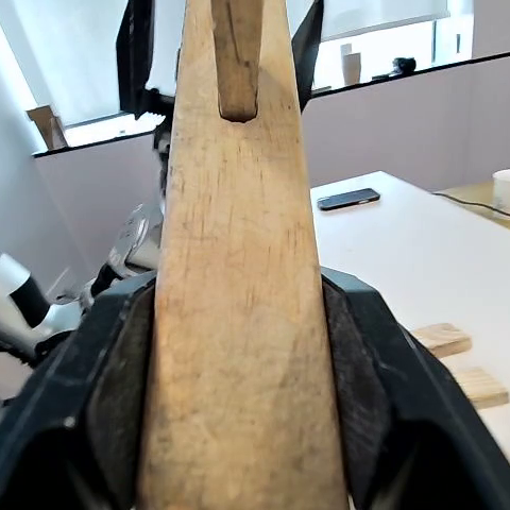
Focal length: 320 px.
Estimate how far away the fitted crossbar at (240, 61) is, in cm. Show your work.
Actual span ≈ 1.3 cm
Endpoints: (216, 61), (259, 61)
Apparent span = 259 - 216 = 43 px
Distance from the camera = focal length * actual span / apparent span = 320 * 1.3 / 43 = 9.7 cm
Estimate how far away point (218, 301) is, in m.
0.079
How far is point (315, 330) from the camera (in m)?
0.076
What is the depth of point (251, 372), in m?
0.072
